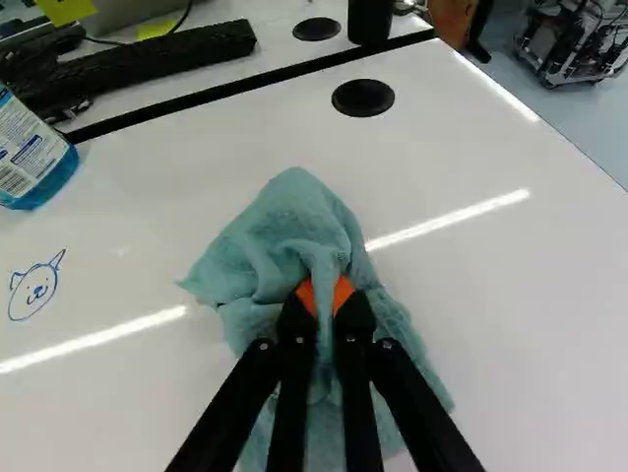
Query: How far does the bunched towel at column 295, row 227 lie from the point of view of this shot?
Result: About 15.5 centimetres.
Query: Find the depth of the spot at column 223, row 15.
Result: About 51.0 centimetres.
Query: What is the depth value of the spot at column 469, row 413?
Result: About 15.6 centimetres.
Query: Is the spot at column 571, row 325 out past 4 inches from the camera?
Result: Yes.
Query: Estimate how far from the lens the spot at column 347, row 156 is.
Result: About 29.0 centimetres.
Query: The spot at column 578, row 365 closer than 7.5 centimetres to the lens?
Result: No.
